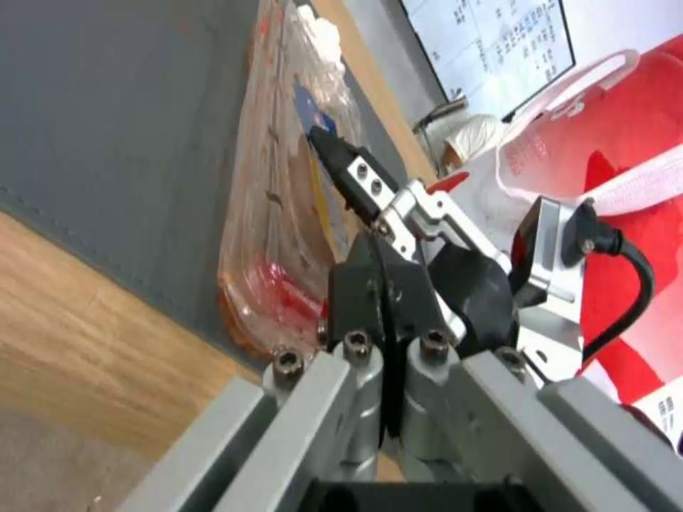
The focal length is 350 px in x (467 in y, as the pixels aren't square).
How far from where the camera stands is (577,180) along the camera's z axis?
0.962 feet

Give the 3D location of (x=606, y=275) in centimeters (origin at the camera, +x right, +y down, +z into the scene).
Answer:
(20.4, 1.0, 26.2)

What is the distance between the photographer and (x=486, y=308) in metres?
0.146

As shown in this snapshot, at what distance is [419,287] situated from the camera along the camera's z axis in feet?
0.386

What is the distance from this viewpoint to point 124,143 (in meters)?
0.128

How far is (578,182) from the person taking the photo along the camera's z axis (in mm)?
293

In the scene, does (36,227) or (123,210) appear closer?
(36,227)

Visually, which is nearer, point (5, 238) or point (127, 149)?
point (5, 238)

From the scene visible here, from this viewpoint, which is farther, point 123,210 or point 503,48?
point 503,48

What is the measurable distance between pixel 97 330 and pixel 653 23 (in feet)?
12.053

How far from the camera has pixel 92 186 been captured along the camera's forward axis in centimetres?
11.1

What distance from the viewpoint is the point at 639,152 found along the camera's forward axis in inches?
10.29

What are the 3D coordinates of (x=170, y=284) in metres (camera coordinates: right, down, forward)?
(-0.061, 0.007, 0.123)

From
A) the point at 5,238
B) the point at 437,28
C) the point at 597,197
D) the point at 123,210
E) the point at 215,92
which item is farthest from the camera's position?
the point at 437,28

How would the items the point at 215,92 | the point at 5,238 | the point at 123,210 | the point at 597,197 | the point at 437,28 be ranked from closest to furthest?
the point at 5,238 → the point at 123,210 → the point at 215,92 → the point at 597,197 → the point at 437,28

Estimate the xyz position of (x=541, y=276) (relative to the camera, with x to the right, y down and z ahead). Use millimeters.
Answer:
(97, 7, 167)

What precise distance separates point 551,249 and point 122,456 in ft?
0.613

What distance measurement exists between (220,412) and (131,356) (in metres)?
0.049

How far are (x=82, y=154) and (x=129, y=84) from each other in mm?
39

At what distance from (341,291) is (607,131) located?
292 mm

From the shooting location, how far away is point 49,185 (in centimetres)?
10.0

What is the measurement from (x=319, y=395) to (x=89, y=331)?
7.0 centimetres

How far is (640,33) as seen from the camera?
101.62 inches
